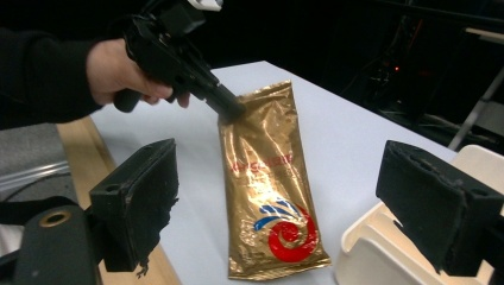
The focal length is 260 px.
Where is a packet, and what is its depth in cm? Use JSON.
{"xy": [275, 241], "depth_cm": 25.4}
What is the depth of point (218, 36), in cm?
145.3
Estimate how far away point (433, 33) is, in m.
1.81
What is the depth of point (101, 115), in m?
0.46
